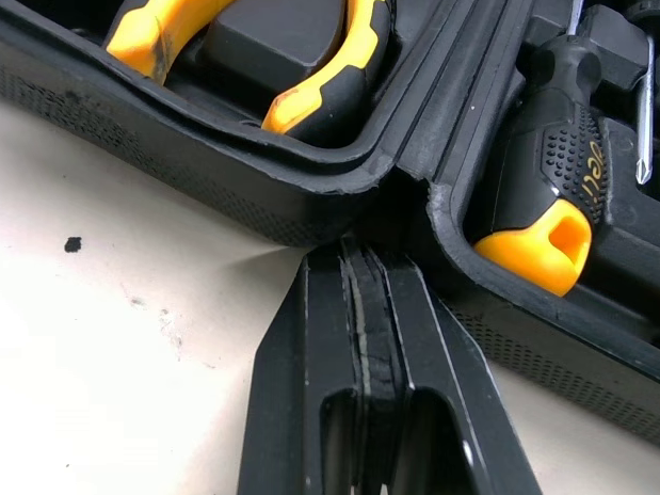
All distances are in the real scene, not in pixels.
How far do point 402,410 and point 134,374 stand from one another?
0.193 ft

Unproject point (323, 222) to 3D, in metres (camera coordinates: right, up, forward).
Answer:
(-0.001, 0.005, 0.076)

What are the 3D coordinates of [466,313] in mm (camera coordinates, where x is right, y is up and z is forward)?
(25, -12, 77)

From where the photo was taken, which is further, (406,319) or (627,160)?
(627,160)

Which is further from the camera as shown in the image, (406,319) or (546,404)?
(546,404)

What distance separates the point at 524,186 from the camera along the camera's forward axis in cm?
8.8

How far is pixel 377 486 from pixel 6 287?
0.085 meters

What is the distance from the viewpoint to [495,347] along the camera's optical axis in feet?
0.280

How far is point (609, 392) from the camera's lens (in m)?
0.080

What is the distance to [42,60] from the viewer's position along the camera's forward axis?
2.71 inches

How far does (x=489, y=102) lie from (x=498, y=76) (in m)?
0.010

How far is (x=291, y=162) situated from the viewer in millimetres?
68

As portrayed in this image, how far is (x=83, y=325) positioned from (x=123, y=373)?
0.014m

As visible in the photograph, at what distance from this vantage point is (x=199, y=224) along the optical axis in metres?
0.101

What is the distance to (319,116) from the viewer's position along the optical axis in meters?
0.085

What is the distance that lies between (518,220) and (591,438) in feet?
0.198

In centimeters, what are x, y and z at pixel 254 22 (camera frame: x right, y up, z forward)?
(-1.8, 5.2, 9.7)

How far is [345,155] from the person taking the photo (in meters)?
0.070

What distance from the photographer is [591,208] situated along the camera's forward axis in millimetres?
88

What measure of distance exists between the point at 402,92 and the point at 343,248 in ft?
0.111

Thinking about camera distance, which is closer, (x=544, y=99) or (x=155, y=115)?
(x=155, y=115)
